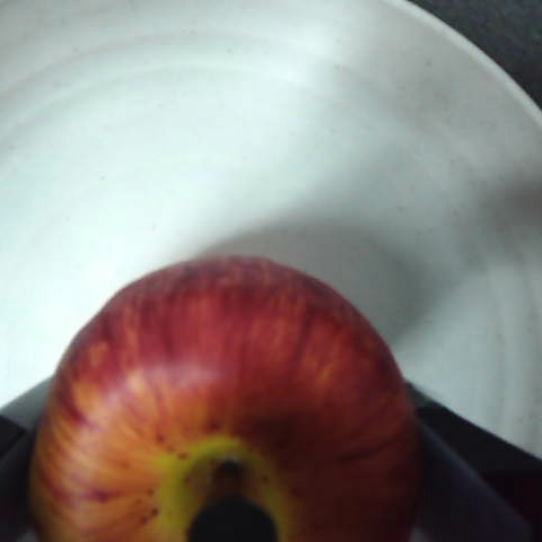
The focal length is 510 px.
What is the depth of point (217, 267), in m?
0.084
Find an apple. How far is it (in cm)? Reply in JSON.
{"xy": [226, 385], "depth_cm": 7.2}
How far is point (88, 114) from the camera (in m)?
0.129
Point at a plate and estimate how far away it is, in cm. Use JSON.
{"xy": [138, 169], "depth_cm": 13.2}
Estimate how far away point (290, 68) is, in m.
0.122
